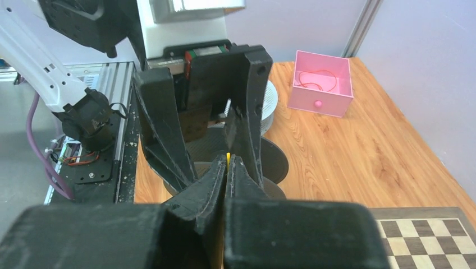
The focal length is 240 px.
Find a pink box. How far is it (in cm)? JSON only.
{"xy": [321, 93], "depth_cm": 59.2}
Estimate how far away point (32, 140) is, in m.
0.388
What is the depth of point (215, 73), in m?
0.169
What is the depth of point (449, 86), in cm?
53.3
